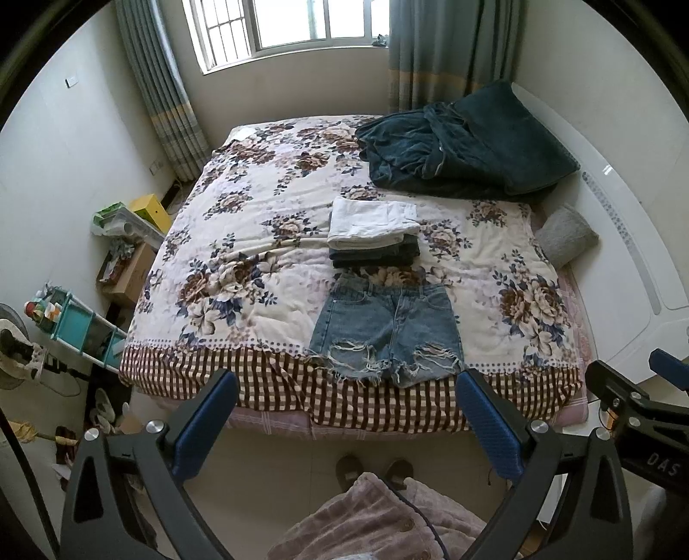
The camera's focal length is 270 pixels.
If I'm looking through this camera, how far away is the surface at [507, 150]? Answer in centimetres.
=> 92 centimetres
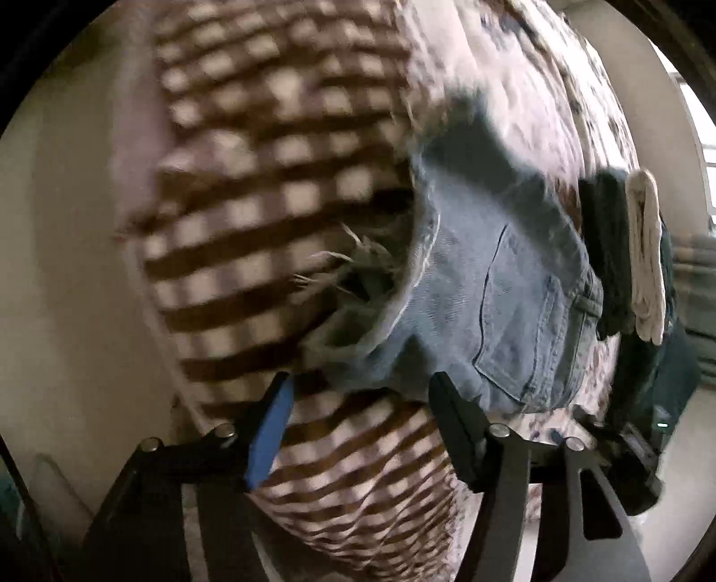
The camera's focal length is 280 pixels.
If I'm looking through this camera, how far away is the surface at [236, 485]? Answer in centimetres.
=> 5 centimetres
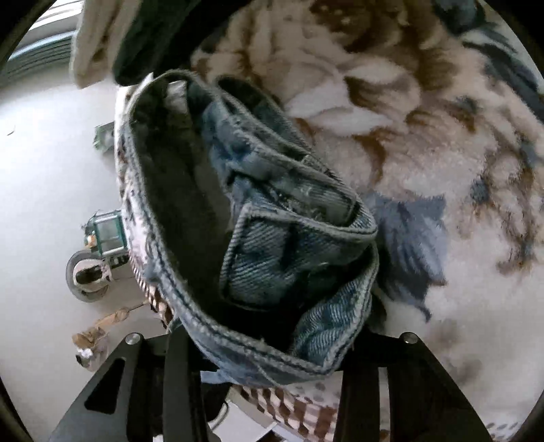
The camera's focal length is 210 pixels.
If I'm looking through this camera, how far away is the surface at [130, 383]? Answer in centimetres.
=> 4 centimetres
